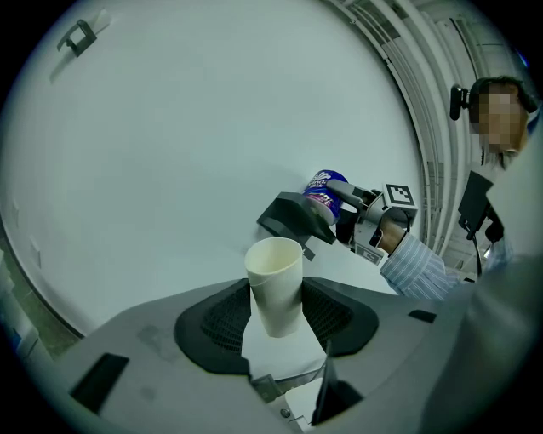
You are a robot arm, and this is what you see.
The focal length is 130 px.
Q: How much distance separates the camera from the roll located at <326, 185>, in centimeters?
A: 25.2 centimeters
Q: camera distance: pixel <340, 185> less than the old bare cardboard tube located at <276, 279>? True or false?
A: False
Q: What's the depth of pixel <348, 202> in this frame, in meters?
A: 0.230 meters
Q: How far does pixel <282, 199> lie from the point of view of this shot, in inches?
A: 11.3 inches
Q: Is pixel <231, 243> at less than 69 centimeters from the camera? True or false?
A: True
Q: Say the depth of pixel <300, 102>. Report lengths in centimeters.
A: 29.4 centimeters
